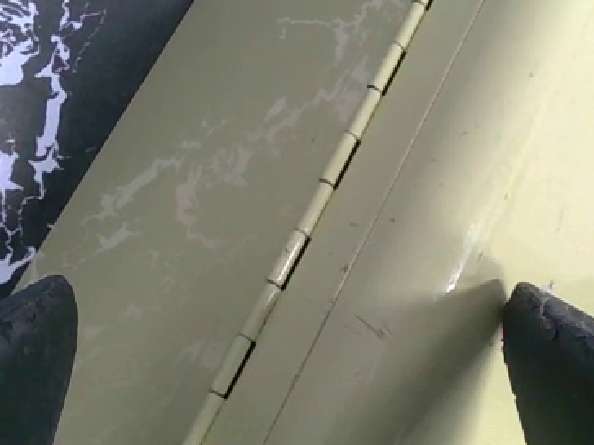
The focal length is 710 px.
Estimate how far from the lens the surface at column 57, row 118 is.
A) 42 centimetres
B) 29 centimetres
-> B
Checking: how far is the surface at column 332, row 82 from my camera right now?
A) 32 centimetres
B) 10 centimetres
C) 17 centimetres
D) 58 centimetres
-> C
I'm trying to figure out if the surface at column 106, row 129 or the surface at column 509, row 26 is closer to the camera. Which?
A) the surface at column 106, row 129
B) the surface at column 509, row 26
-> B
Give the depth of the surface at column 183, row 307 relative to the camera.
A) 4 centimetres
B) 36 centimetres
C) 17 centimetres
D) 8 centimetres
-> C
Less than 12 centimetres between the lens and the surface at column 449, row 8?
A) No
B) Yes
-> A
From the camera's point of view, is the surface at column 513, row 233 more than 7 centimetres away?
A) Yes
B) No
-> A
